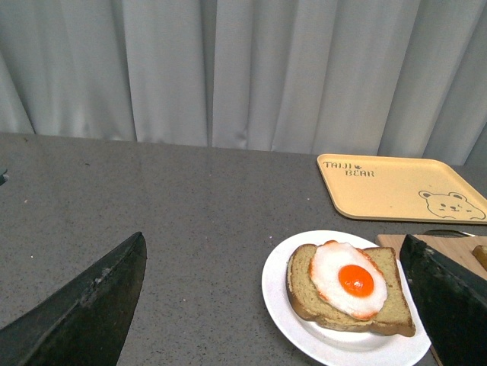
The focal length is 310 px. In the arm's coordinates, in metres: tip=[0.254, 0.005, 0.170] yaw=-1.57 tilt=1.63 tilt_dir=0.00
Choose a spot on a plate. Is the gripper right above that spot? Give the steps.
Plate: pixel (332, 347)
Spot straight below the gripper: below the picture
Gap right in the picture ≈ 0.091 m
Gap up in the picture ≈ 0.127 m
Picture right, in the arm's axes = (cos(yaw), sin(yaw)) = (cos(-1.57), sin(-1.57)) = (0.001, -1.000)
Picture up, in the arm's axes = (-sin(yaw), cos(yaw)) = (1.000, 0.001)
Move = gap right × picture right + gap up × picture up = 0.091 × (0.001, -1.000) + 0.127 × (1.000, 0.001) = (0.127, -0.091) m
New position = tip + move = (0.254, 0.005) + (0.127, -0.091) = (0.381, -0.086) m
Distance to move = √(0.127² + (-0.091)²) = 0.156 m
Lined up (within 0.02 m)? 0.156 ≥ 0.02, so no
